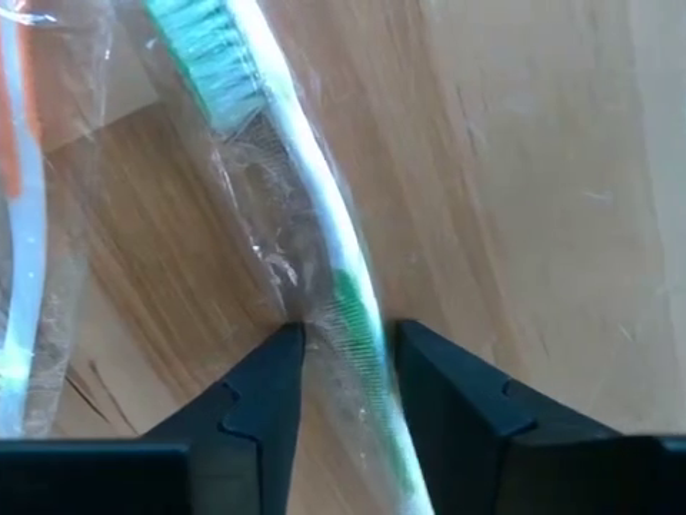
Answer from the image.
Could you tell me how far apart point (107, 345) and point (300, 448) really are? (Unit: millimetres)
Approx. 52 mm.

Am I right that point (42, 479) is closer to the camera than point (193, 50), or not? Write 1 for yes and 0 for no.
1

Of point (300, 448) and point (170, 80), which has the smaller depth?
Point (170, 80).

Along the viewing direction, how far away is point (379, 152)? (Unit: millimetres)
Approx. 92 mm.

